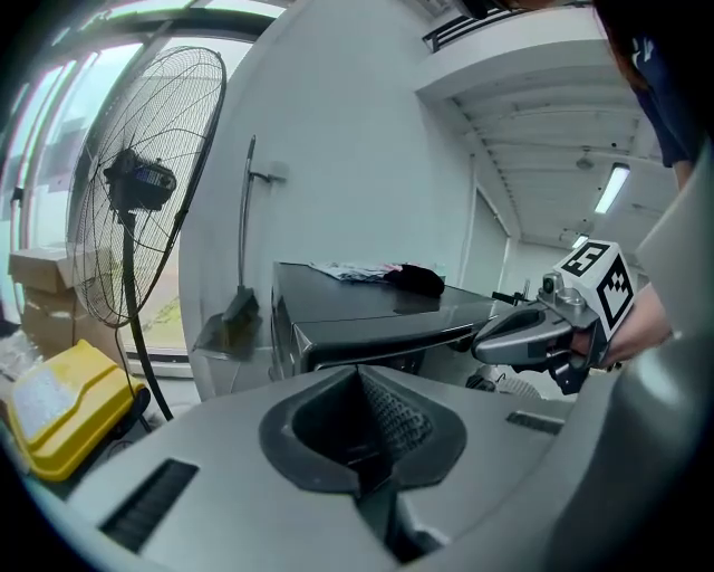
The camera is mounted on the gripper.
Please report the distance between the lens and point (x=211, y=235). about 574 millimeters
quick q: point (x=472, y=146) under 700 millimeters from the cam? no
So how far is point (x=358, y=302) from point (x=362, y=239)? about 851 millimeters
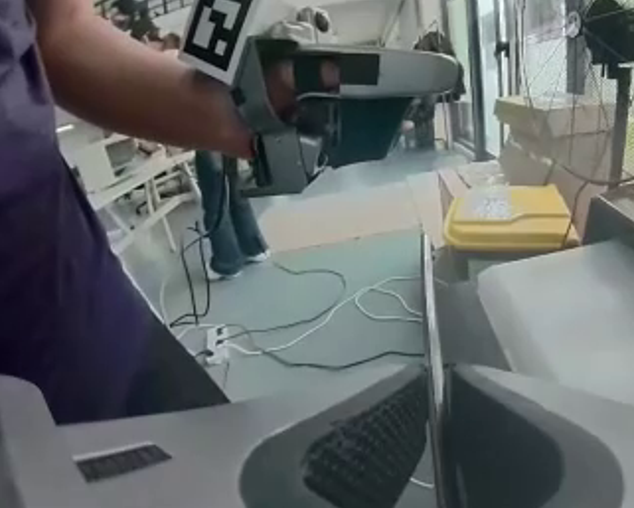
Please report the distance between the lens and point (x=247, y=291). about 1885 millimeters
quick q: point (x=465, y=103) under 2000 millimeters from the cam? no
So how far is point (x=291, y=99) from point (x=399, y=333)? about 1192 millimeters
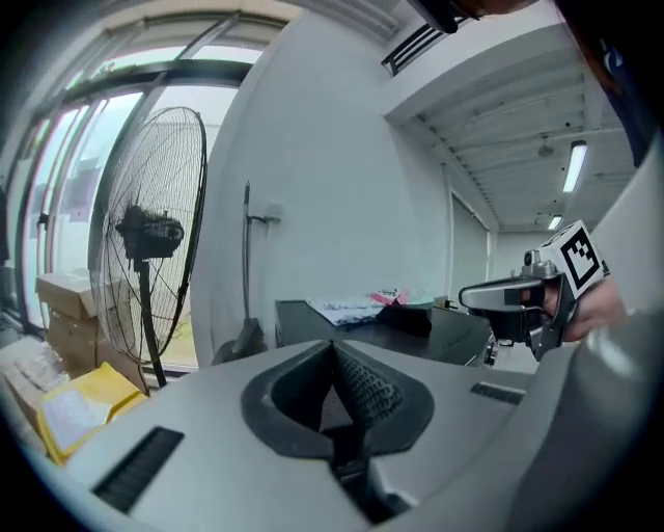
Please report the distance between the lens and point (x=309, y=346). about 98 millimeters
quick q: point (x=412, y=219) under 2000 millimeters from the cam? yes
So how far is point (x=309, y=346) from point (x=307, y=127)? about 1250 millimeters
